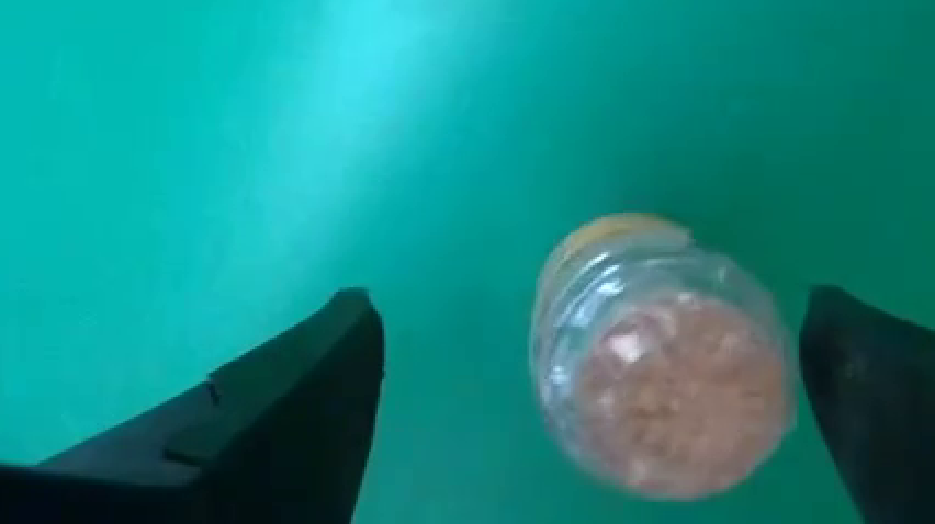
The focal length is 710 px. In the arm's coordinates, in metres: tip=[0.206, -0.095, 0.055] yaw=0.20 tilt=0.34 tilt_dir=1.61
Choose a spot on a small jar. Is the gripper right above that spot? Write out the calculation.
Small jar: pixel (661, 369)
Going straight down, the gripper lands at: (590, 326)
Gap right in the image ≈ 0.007 m
Gap up in the image ≈ -0.004 m
Image right, in the arm's axes = (cos(yaw), sin(yaw)) = (cos(0.20), sin(0.20)) = (0.980, 0.199)
Image up, in the arm's axes = (-sin(yaw), cos(yaw)) = (-0.199, 0.980)
Move = gap right × image right + gap up × image up = 0.007 × (0.980, 0.199) + (-0.004) × (-0.199, 0.980) = (0.008, -0.003) m
New position = tip + move = (0.206, -0.095) + (0.008, -0.003) = (0.214, -0.098) m
Distance to move = √(0.008² + (-0.003)²) = 0.009 m
Lined up (within 0.02 m)? 0.009 < 0.02, so yes
